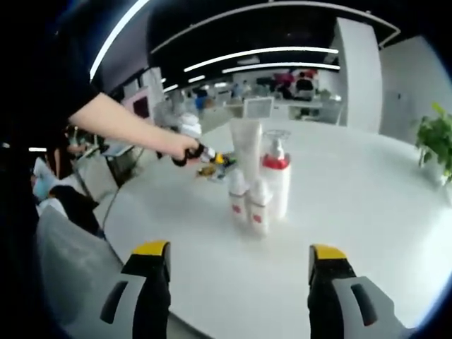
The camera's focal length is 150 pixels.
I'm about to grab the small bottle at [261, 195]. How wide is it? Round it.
3 centimetres

